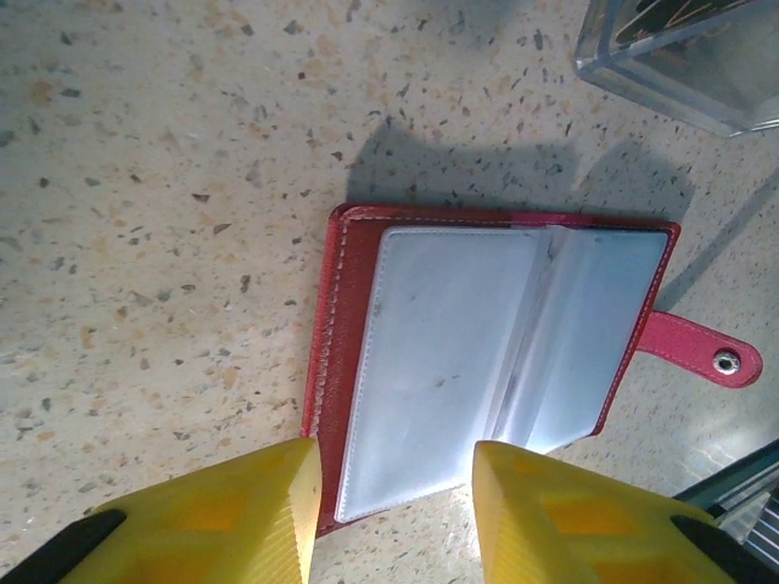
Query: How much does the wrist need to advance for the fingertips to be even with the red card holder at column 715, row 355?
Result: roughly 10.1 cm
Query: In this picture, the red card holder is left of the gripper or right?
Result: right
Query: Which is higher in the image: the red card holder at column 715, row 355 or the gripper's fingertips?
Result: the red card holder at column 715, row 355
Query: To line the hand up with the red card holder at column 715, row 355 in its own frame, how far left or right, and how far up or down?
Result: right by 13.6 cm, down by 4.3 cm
